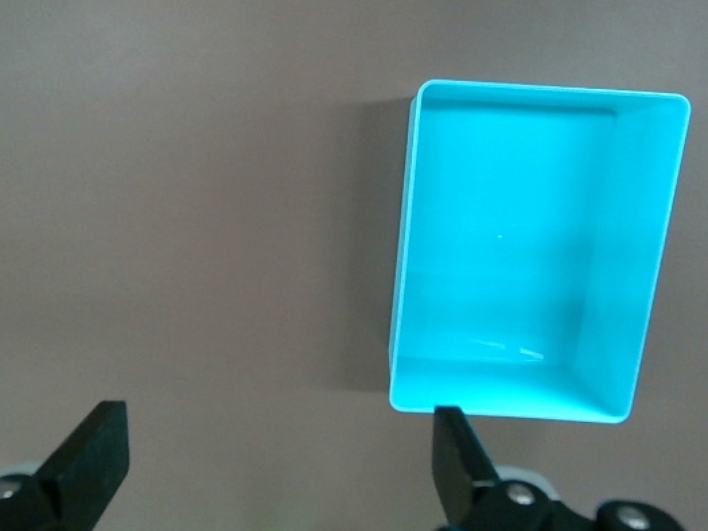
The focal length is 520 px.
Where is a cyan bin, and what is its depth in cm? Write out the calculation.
Location: (532, 89)
Opposite edges: (399, 240), (660, 263)
Size in pixels = sqrt((660 - 399)**2 + (263 - 240)**2) = 262 px
Actual size ~ 24.9 cm
Distance = focal length * actual size / size in pixels = 520 * 24.9 / 262 = 49.4 cm
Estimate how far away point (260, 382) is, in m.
0.62
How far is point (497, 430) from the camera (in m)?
0.63
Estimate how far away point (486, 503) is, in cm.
10.3
